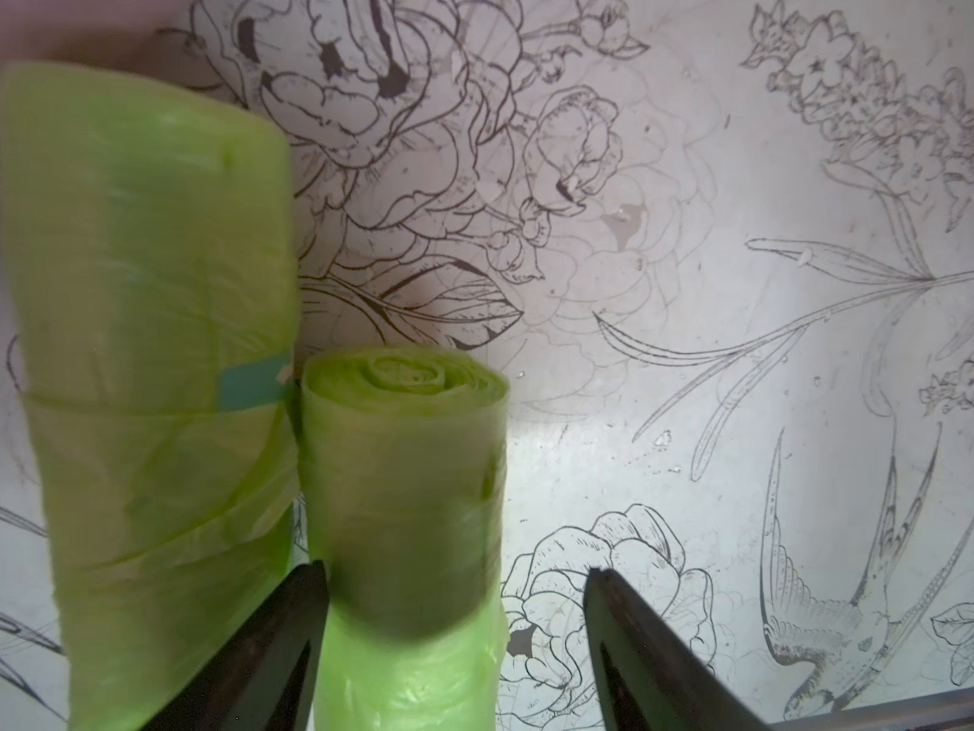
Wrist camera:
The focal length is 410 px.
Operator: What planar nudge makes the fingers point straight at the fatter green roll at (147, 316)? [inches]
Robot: Left 2.1 inches; up 2.5 inches.
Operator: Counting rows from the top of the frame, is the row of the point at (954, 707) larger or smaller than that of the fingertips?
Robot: Larger.
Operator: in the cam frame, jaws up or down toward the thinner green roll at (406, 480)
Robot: Up.
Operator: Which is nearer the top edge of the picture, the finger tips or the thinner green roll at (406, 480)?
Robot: The thinner green roll at (406, 480).
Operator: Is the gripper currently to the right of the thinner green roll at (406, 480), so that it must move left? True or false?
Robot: True.
